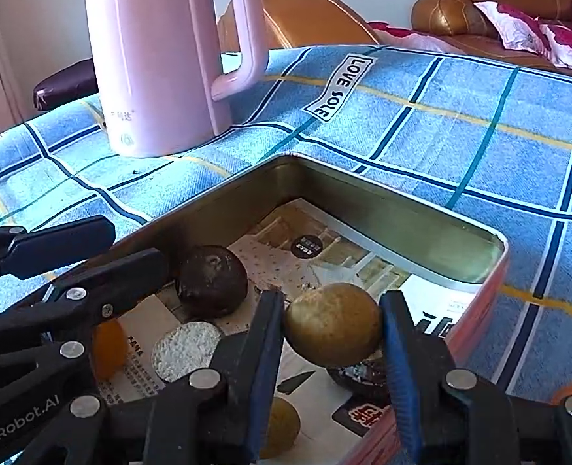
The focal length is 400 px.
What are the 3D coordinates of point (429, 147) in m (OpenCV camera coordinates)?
(0.116, -0.068, 0.306)

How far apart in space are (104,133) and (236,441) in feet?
1.431

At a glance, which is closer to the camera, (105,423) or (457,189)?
(105,423)

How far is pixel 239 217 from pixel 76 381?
0.164 metres

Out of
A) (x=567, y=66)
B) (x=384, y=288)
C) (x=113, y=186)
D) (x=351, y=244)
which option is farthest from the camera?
(x=567, y=66)

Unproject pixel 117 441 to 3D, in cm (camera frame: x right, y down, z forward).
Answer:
(-3.5, 4.3, 7.0)

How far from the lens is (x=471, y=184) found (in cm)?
26.8

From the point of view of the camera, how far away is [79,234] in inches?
6.37

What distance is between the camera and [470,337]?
14.9 cm

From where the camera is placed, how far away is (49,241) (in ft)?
0.494

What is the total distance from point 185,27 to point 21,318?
0.302 meters

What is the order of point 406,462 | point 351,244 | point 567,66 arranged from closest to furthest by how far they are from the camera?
point 406,462 < point 351,244 < point 567,66

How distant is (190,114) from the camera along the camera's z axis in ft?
1.187

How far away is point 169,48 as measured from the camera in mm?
323

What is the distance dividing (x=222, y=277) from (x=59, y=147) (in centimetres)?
32.3

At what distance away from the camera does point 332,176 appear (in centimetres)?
23.4

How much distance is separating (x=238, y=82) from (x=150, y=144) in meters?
0.102

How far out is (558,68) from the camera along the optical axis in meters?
1.639

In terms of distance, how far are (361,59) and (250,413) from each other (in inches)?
15.12

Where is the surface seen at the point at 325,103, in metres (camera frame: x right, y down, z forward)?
(0.038, -0.126, 0.379)

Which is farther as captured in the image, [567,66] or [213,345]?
[567,66]

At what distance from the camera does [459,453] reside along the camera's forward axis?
0.204 ft

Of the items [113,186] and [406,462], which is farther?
[113,186]
